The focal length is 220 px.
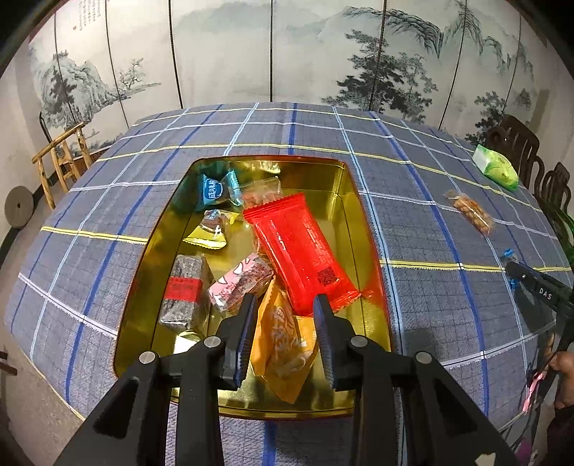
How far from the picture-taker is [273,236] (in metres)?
0.183

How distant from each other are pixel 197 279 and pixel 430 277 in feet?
0.723

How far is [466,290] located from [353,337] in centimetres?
20.5

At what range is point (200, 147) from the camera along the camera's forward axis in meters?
0.344

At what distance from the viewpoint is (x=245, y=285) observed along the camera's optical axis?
152 mm

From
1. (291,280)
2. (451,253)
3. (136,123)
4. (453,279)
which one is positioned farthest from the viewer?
(136,123)

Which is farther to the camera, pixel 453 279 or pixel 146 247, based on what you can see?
pixel 453 279

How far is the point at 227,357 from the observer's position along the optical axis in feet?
0.235

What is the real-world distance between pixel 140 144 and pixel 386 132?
558 mm

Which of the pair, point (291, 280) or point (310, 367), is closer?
point (310, 367)

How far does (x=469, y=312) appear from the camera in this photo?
0.545ft

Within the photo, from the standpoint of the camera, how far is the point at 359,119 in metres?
0.458

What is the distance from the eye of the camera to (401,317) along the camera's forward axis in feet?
0.558

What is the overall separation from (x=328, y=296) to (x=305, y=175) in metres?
0.145

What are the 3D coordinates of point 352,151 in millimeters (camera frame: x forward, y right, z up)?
(344, 115, 158)

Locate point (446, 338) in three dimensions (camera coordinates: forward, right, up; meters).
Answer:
(0.153, 0.152, -0.089)

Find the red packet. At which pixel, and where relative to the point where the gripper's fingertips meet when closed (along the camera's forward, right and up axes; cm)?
(298, 247), offset (5.2, 1.1, 3.1)

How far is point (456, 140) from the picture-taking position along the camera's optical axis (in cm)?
48.9
